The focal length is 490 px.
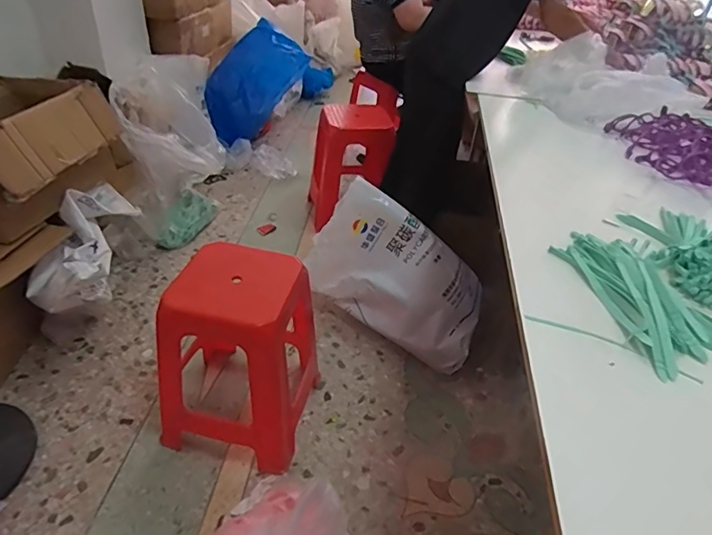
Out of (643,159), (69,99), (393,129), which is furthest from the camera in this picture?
(393,129)

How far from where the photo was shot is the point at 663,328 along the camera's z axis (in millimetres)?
627

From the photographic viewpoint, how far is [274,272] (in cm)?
118.3

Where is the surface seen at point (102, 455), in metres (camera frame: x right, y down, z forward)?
(-0.648, 0.480, 1.256)

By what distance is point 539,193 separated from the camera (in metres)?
1.39

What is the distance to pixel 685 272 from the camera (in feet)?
2.39

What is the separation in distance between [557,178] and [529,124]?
17.8cm

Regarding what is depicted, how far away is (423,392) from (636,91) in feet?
3.25

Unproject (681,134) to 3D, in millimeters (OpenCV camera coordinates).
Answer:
(734, -300, 1109)

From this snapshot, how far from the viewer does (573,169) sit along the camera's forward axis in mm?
1291

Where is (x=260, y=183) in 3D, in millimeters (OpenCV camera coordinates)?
(-496, -438, 2562)

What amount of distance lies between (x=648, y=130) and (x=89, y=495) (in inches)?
62.72

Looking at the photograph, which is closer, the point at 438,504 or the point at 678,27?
the point at 438,504

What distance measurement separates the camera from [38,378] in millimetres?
1422

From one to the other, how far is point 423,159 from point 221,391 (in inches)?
39.51

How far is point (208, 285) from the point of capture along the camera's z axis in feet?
3.71

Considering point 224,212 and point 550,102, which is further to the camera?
point 224,212

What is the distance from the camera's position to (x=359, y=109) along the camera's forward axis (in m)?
2.15

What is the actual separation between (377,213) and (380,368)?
1.615ft

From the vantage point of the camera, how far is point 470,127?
1566mm

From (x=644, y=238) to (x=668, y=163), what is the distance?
332 mm

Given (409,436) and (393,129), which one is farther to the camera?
(393,129)

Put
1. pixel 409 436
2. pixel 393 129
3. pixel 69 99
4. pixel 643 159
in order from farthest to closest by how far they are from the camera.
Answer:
pixel 393 129 → pixel 69 99 → pixel 409 436 → pixel 643 159
